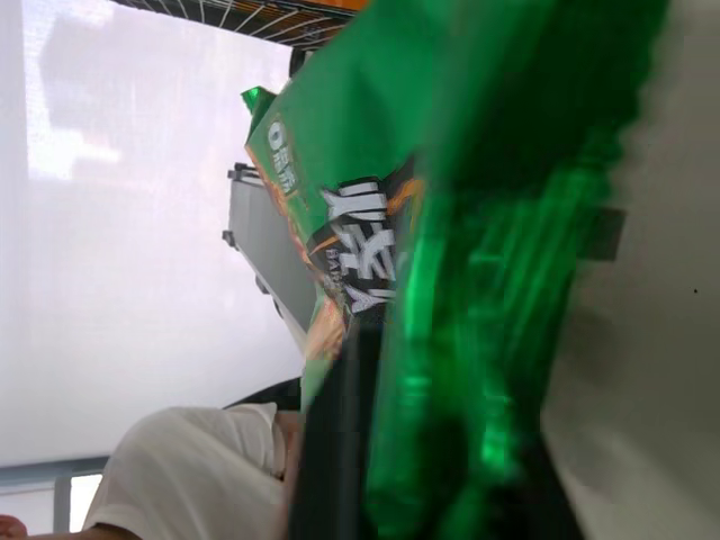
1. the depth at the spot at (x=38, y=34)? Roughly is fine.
The camera sees the spot at (x=38, y=34) at a depth of 28 in.
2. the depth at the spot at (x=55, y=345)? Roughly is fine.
The camera sees the spot at (x=55, y=345) at a depth of 35 in.
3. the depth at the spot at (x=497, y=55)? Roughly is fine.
The camera sees the spot at (x=497, y=55) at a depth of 3 in.
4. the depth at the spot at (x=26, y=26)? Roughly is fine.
The camera sees the spot at (x=26, y=26) at a depth of 27 in.
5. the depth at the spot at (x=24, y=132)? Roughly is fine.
The camera sees the spot at (x=24, y=132) at a depth of 30 in.
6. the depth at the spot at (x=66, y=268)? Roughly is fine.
The camera sees the spot at (x=66, y=268) at a depth of 34 in.
